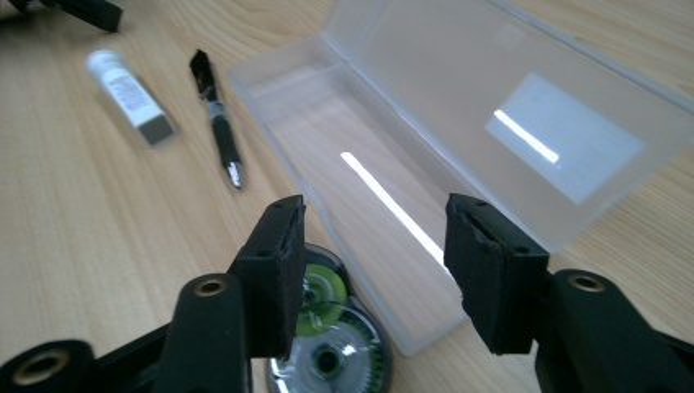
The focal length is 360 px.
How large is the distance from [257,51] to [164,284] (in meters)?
0.194

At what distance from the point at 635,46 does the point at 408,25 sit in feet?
0.574

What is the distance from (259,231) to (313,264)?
3.15 inches

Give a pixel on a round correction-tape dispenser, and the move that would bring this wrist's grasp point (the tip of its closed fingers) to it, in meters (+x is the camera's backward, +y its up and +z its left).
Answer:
[333,344], offset (-0.026, -0.051, 0.014)

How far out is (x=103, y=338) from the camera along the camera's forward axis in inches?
6.29

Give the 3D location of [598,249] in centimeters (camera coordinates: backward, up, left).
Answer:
(-17.0, -2.6, -12.1)

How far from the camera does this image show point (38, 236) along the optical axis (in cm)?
19.4

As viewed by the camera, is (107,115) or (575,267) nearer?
(575,267)

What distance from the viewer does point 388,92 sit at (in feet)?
0.770

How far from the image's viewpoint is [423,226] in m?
0.183

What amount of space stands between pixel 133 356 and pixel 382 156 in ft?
0.552

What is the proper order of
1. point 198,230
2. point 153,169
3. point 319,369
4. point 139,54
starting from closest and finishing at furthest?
point 319,369 < point 198,230 < point 153,169 < point 139,54

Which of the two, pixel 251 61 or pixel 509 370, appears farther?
pixel 251 61

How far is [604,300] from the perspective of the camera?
0.202 ft

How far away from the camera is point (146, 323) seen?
0.533 ft

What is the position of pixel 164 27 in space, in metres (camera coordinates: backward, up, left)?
(-0.316, 0.151, 0.163)

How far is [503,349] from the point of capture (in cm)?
7.6

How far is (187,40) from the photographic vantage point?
0.301 metres
